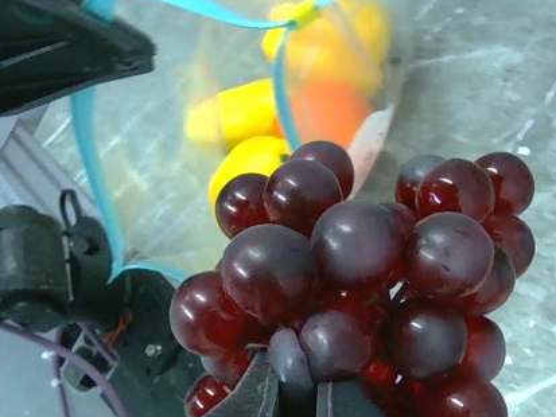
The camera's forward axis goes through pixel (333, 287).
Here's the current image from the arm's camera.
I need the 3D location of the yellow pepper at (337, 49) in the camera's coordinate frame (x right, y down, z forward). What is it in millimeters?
(3, -165, 401)
